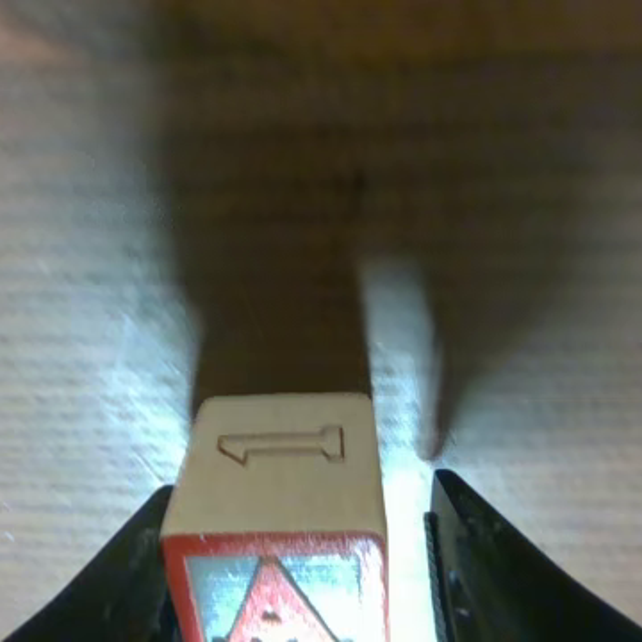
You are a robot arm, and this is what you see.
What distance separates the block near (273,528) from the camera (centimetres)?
Around 7.9 cm

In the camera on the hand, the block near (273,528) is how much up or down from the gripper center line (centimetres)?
Up 1.2 cm

